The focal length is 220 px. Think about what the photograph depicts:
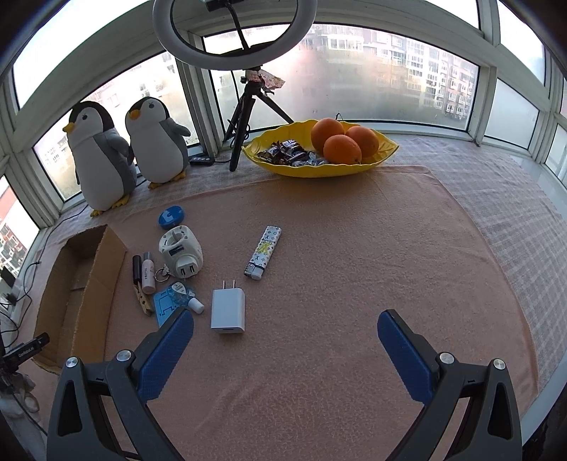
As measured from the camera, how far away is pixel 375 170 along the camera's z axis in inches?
15.33

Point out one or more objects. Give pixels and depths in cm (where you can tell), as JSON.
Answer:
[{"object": "patterned lighter", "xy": [263, 252], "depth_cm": 27.9}, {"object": "pink cloth", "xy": [337, 231], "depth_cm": 30.2}, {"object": "blue round tin", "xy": [172, 216], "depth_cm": 34.2}, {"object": "cardboard box", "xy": [89, 284]}, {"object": "white charger", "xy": [228, 309], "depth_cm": 22.2}, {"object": "white plug adapter", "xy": [180, 252], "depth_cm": 25.1}]

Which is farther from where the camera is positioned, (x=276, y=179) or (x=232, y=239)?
(x=276, y=179)

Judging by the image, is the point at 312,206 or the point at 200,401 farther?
the point at 312,206

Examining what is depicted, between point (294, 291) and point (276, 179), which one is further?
point (276, 179)

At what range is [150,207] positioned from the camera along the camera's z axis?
0.394 metres

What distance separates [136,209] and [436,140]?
0.838 meters

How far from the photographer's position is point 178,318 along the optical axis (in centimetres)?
9.3

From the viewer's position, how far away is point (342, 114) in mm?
501

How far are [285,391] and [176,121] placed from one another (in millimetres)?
591

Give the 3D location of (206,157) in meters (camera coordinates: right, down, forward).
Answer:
(-0.195, -0.220, 0.490)

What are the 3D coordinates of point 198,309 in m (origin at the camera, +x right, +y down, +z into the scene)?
(-0.102, 0.075, 0.238)

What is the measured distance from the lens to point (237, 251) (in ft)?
0.972

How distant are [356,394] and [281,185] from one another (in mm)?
336

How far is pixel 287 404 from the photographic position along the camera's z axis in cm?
17.3

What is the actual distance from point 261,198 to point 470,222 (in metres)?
0.379

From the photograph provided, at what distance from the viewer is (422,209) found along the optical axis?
31.4 centimetres

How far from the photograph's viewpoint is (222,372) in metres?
0.198
